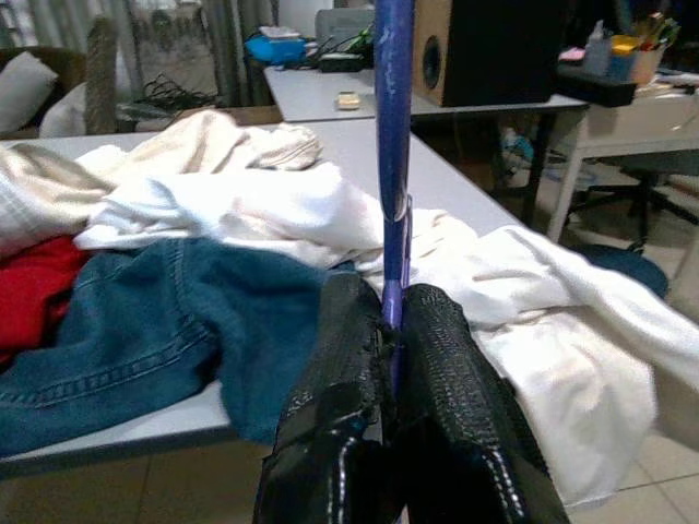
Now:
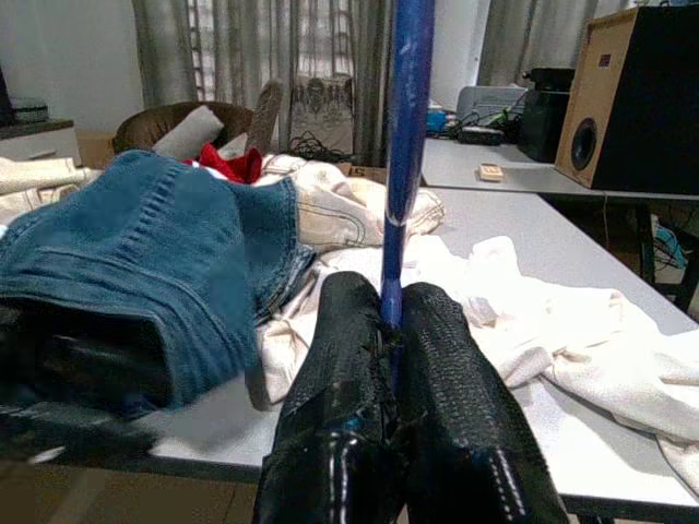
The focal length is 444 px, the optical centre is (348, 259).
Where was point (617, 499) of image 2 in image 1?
hidden
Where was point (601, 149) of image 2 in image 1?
[445, 66]
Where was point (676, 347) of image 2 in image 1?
[485, 248]
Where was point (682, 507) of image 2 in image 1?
hidden
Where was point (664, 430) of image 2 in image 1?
[479, 321]
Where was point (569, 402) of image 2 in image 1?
hidden
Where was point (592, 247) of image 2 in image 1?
[439, 164]
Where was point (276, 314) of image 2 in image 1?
hidden
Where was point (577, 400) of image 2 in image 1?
hidden
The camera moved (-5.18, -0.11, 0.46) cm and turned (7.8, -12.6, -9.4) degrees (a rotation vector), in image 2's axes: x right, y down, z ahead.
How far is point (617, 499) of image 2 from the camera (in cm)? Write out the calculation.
Match in image 1: hidden, so can't triangulate
Depth by eye ≈ 26.0 cm
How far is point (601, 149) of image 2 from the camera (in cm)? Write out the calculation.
Match in image 1: (445, 66)
Lens distortion: small
Without the rotation = (445, 66) rotated by (-7.8, 12.6, 9.4) degrees = (574, 148)
Shift in x = 574 - 601 = -27 px
Pixels from centre = 574 - 348 = 226 px
Depth = (focal length × move right - pixels from centre × move ahead) / shift = (444 × (-5.18) - 226 × 0.46) / (-27) = (-2299.92 - 103.96) / (-27) = -2403.88 / (-27) = 89.0 cm
